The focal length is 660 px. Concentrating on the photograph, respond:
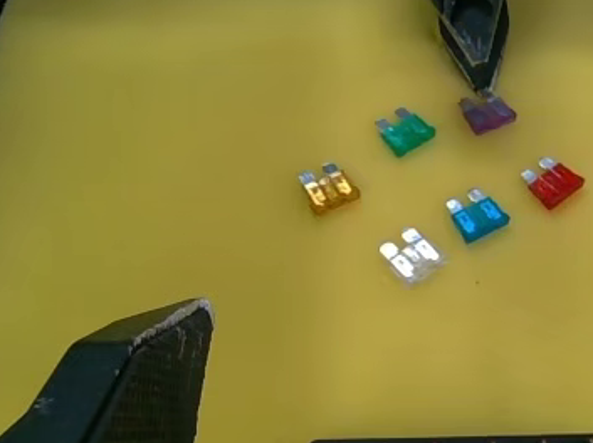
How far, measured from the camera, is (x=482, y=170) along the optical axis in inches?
9.69

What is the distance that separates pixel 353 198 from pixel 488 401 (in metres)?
0.087

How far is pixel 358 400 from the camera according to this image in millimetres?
203

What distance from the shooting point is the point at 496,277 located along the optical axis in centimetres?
22.3

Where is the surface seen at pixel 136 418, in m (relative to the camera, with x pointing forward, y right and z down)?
(0.074, -0.017, 0.022)

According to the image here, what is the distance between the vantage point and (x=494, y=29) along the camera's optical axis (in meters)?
0.252

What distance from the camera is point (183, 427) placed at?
0.091 metres

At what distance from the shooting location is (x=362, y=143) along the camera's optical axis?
0.254 meters

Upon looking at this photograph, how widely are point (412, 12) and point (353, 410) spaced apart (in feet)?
0.574

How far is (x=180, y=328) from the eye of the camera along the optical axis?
9.1 centimetres

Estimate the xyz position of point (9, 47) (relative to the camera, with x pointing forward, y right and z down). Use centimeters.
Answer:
(29.0, -11.8, -7.1)

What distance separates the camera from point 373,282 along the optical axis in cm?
22.5

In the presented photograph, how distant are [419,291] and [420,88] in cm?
9.0

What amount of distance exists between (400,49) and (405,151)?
5.3cm

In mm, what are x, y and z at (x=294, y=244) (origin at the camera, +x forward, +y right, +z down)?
(234, 0, 8)

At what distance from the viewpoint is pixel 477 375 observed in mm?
205
